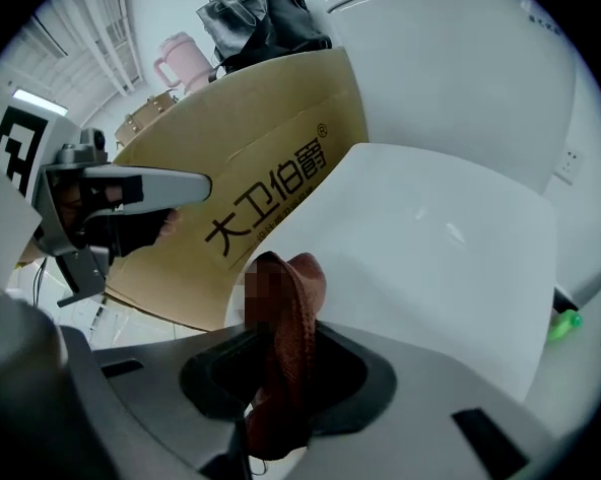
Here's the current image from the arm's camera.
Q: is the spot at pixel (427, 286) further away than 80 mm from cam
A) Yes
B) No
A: A
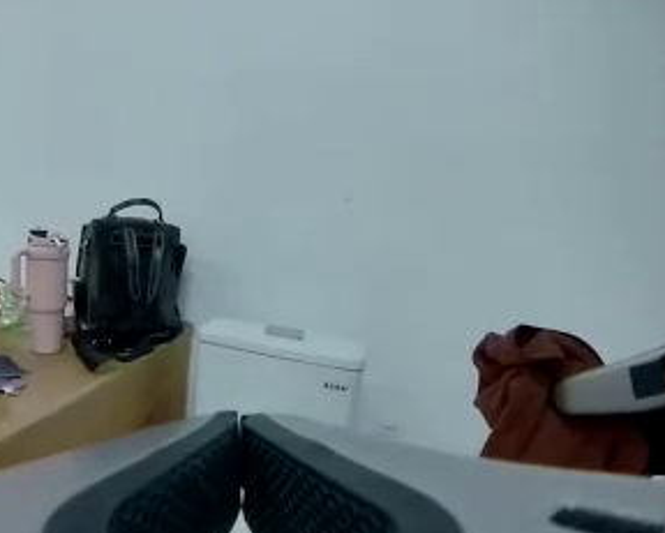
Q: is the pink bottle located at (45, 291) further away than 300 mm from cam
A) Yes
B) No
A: A
